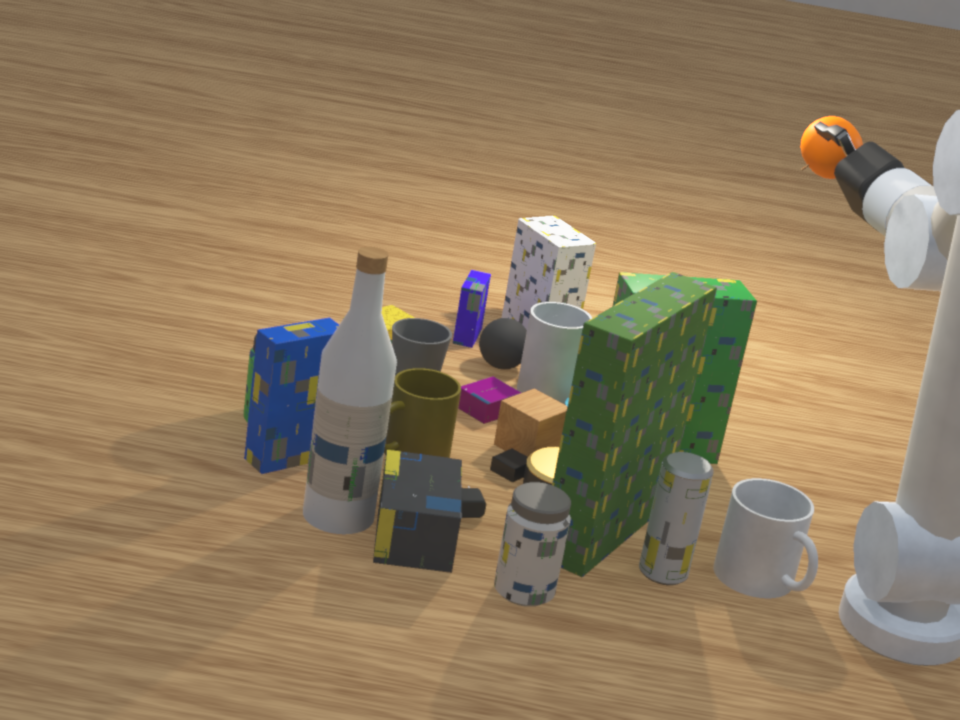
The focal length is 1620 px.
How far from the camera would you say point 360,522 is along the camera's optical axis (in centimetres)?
168.2

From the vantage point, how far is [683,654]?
1.58 m

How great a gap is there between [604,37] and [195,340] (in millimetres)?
2056

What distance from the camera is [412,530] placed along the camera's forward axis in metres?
1.62

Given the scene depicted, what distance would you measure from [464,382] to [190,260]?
1.554 feet

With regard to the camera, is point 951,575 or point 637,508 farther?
point 637,508

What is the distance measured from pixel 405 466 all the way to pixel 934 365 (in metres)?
0.54

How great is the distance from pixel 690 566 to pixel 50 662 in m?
0.66

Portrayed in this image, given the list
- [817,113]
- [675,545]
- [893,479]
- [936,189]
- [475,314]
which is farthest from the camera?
[817,113]

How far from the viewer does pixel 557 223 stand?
7.170ft

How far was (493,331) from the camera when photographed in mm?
2064

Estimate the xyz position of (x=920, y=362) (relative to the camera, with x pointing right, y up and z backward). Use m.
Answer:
(0.634, -0.004, -2.331)

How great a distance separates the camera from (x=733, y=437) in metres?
2.02

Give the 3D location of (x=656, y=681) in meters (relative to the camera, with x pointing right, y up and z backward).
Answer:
(0.167, -0.304, -1.529)

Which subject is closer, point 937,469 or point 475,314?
point 937,469

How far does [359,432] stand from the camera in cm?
162.9

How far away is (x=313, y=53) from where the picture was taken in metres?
3.33
